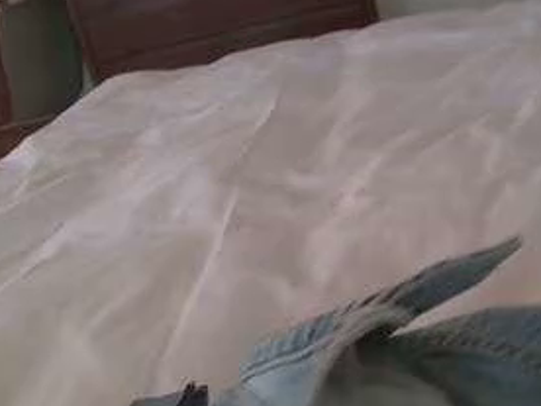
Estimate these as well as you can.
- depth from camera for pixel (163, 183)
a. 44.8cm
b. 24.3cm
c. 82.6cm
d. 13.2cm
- c.
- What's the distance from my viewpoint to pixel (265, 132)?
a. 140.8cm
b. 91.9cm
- b.
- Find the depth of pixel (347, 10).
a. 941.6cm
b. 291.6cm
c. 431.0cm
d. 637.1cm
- b.
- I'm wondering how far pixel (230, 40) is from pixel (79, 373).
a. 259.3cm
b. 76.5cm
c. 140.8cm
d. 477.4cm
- a.
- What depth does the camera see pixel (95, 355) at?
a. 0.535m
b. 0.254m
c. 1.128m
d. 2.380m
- a.
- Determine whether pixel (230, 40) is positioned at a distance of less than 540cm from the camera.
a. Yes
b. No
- a.
